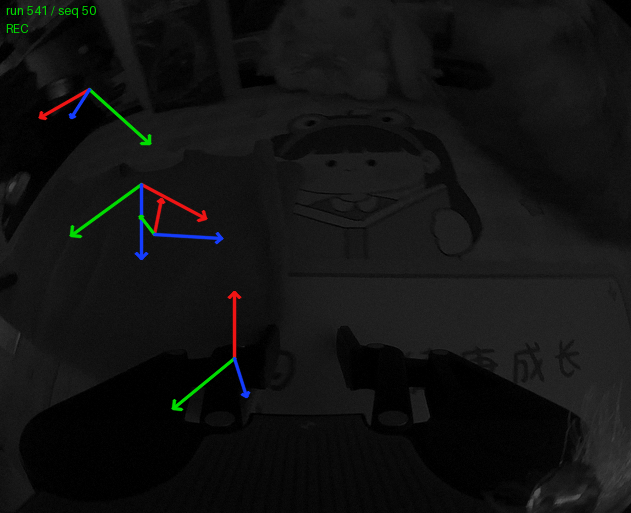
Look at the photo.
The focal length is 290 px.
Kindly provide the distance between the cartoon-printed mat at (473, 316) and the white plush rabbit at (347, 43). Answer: 12.2 inches.
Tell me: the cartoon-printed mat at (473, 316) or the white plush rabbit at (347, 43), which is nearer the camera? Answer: The cartoon-printed mat.
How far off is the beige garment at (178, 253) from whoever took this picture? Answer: 7.6 inches.
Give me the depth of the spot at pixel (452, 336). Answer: 6.3 inches.
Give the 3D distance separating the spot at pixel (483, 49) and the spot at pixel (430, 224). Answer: 9.3 inches.
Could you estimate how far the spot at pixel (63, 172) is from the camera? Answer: 15.7 inches.
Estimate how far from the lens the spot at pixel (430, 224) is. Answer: 8.1 inches.
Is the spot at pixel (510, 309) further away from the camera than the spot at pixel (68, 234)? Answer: No.
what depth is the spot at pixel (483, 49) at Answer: 8.7 inches.
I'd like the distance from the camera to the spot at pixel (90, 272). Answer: 7.8 inches.
